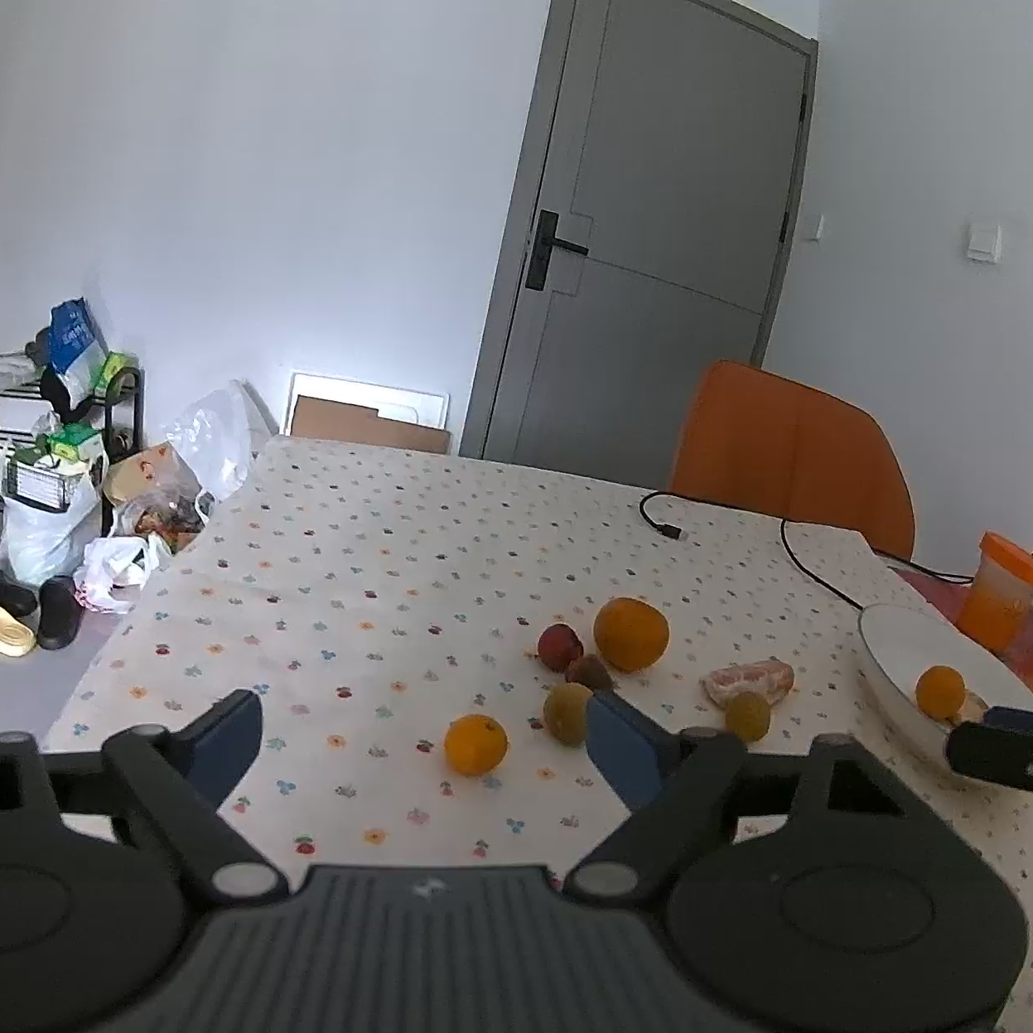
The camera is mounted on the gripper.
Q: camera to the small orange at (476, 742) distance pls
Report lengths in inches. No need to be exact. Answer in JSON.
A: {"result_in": 9}
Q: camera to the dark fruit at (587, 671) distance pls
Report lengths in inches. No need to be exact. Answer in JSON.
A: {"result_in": 11}
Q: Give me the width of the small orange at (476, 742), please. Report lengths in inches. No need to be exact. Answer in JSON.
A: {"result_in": 1}
